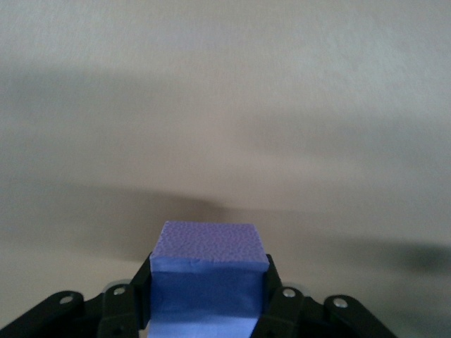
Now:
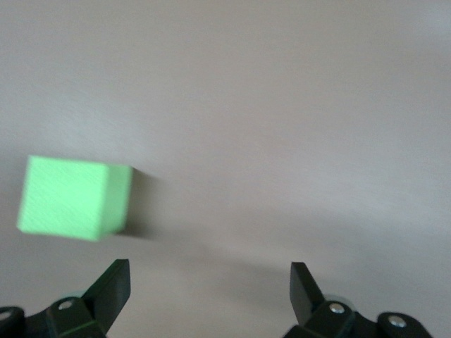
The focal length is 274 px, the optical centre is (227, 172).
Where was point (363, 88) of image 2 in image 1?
out of view
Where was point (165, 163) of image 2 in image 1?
out of view
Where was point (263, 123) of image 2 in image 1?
out of view
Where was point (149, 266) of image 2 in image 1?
out of view
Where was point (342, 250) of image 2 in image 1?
out of view
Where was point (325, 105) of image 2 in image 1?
out of view
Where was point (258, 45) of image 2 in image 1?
out of view
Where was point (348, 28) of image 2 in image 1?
out of view
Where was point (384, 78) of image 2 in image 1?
out of view
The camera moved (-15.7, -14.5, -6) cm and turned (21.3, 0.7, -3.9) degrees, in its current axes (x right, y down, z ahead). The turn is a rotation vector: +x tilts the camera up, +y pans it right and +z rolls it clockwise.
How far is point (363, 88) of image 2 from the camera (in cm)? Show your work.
In image 1: out of view, so can't triangulate
Estimated depth ~ 27.6 cm
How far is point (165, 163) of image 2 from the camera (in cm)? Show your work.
In image 1: out of view, so can't triangulate
Estimated depth ~ 26.8 cm
